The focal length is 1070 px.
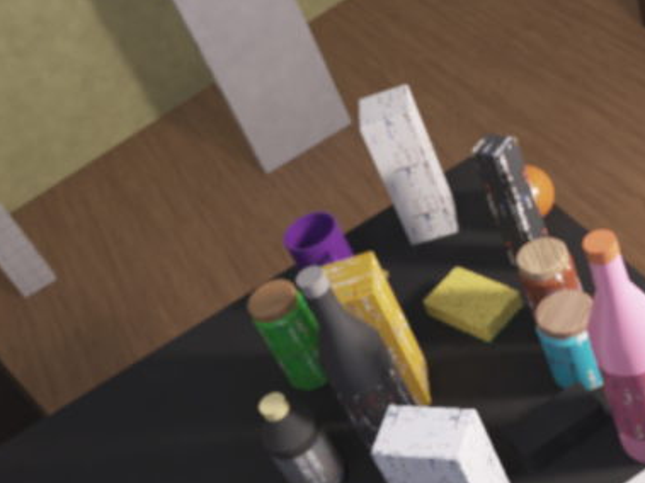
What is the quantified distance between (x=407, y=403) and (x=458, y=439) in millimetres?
171

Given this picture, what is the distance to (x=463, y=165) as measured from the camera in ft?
5.43

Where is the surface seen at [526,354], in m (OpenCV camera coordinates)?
(0.255, 0.141, 1.322)

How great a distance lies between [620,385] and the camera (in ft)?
3.49

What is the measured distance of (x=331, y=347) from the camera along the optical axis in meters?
1.14

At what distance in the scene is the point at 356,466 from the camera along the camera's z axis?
1295 mm

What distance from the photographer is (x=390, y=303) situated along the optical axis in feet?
4.17

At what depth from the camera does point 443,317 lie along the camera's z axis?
1402mm

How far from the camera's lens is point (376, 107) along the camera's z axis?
4.774 ft

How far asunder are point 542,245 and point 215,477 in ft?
1.67

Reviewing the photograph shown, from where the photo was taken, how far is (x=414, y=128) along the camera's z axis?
1.43 m

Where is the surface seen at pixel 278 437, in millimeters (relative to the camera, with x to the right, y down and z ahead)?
(-50, 223, 1210)

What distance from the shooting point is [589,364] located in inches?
47.63

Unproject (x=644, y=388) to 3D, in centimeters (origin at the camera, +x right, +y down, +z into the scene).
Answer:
(32.4, 14.8, 105.7)
